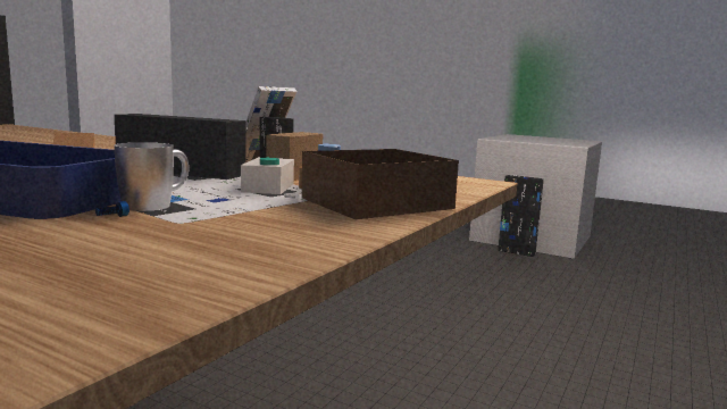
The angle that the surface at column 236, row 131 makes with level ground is 90 deg.
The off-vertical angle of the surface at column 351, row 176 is 0 deg.
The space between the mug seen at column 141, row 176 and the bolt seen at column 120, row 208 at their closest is 2.0 cm.
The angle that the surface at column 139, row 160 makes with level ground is 89 deg.
